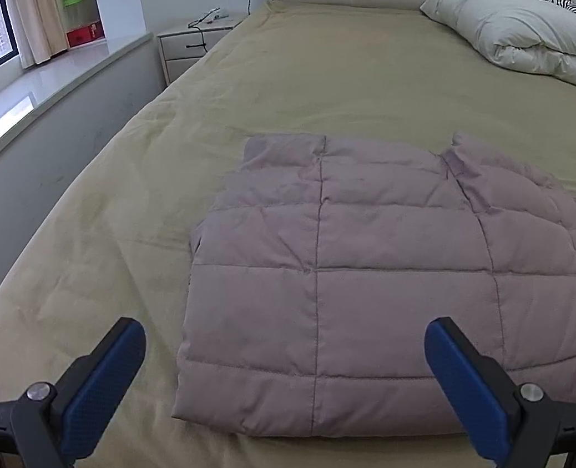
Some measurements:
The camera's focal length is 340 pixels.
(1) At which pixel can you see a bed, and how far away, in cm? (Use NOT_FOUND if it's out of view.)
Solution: (337, 85), 74.6cm
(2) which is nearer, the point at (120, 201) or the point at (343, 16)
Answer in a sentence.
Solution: Looking at the point at (120, 201) and the point at (343, 16), what sits nearer the lens is the point at (120, 201).
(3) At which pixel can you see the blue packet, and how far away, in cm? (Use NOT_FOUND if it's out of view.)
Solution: NOT_FOUND
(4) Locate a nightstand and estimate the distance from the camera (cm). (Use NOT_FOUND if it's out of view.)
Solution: (193, 44), 180.8cm
